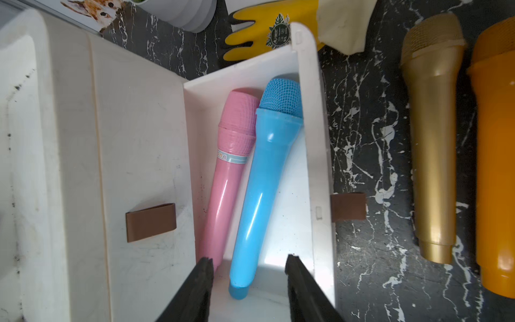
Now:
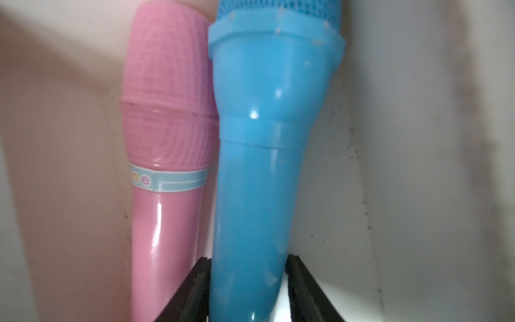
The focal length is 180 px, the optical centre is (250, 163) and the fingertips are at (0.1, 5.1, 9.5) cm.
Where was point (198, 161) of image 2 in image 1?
[245, 152]
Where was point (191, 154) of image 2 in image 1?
[243, 149]
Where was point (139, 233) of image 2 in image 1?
[219, 177]
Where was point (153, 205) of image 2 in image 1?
[226, 167]
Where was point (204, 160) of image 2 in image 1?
[247, 152]
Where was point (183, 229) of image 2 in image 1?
[235, 180]
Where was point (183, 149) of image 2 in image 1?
[240, 147]
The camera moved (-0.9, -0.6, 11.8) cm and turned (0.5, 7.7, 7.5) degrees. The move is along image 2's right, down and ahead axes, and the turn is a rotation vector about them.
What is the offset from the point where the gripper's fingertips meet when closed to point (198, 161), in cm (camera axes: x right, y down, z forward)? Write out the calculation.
Same point in image 1: (245, 152)
Lens distortion: small, but non-square pixels can throw off triangulation
Depth by eye ≈ 8.8 cm
Right of the camera = (x - centre x) · depth / focal length = (198 - 250) · 8.8 / 180 = -2.5 cm
Down from the camera = (y - centre y) · depth / focal length = (161 - 163) · 8.8 / 180 = -0.1 cm
Offset = (right, down, depth) - fingertips = (-2.5, -0.1, 8.8) - (0.1, 5.1, 9.5) = (-2.6, -5.2, -0.7) cm
Would closing now pinch that exact spot? no
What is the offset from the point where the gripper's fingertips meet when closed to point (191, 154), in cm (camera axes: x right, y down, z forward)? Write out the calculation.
Same point in image 1: (243, 149)
Lens distortion: small
Corrected for the turn = (243, 149) rotated by (-0.5, -7.7, -7.5) degrees = (217, 153)
Disparity in x = 217 - 191 = 26 px
Pixels from centre = 217 - 250 = -33 px
Depth = (focal length · move right - pixels from centre · move ahead) / disparity = (180 · (-0.9) - (-33) · 11.8) / 26 = (-162 - (-389.4)) / 26 = 227.4 / 26 = 8.7 cm
Right of the camera = (x - centre x) · depth / focal length = (191 - 250) · 8.7 / 180 = -2.9 cm
Down from the camera = (y - centre y) · depth / focal length = (154 - 163) · 8.7 / 180 = -0.4 cm
Offset = (right, down, depth) - fingertips = (-2.9, -0.4, 8.7) - (0.1, 5.1, 9.5) = (-3.0, -5.5, -0.8) cm
Would closing now pinch that exact spot? no
